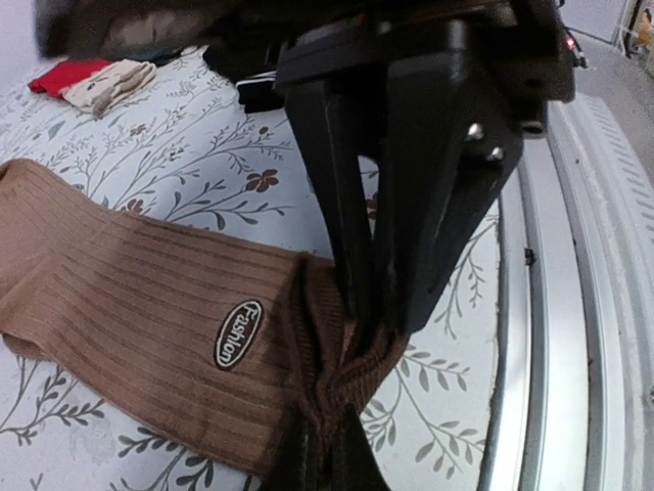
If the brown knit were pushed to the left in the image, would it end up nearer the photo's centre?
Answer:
no
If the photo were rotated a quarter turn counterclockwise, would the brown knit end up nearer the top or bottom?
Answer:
bottom
